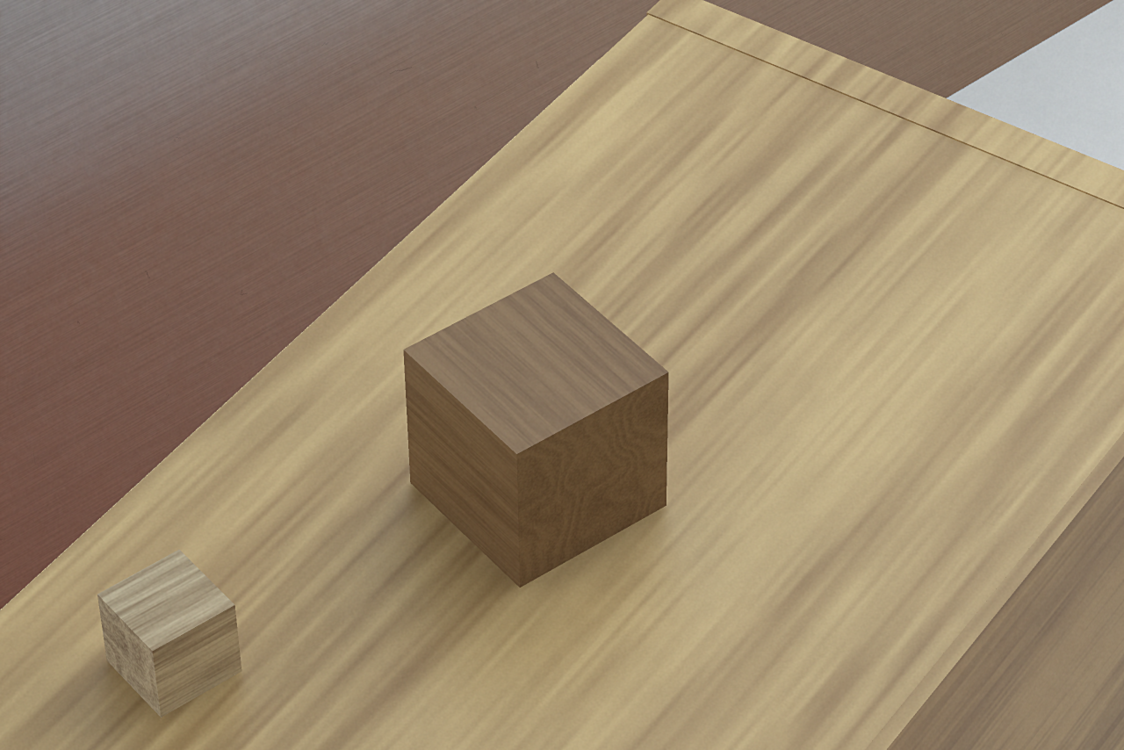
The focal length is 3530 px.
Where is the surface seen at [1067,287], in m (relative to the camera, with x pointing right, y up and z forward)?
(0.131, 0.023, 0.912)

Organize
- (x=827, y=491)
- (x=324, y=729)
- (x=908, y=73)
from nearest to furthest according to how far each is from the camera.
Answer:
(x=324, y=729)
(x=827, y=491)
(x=908, y=73)

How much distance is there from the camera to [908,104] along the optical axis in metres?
0.97

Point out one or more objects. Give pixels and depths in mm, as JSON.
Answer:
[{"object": "cube", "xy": [536, 428], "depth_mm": 811}]

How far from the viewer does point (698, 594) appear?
2.736ft

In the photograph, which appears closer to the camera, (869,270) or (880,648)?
(880,648)

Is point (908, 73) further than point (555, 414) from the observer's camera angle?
Yes

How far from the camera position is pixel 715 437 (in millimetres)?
872

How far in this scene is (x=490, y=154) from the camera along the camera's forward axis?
4.928 ft

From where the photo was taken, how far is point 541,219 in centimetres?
93.3

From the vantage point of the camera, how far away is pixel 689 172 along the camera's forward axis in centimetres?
94.6

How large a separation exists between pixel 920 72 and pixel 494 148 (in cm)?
28.1

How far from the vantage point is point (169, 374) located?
143.7 centimetres

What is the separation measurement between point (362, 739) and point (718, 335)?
6.28 inches

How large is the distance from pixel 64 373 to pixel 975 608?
638mm

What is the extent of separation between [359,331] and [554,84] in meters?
0.62

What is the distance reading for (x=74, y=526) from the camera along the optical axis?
1.45 meters

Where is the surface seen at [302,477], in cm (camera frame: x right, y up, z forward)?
(-6.4, -2.5, 86.3)
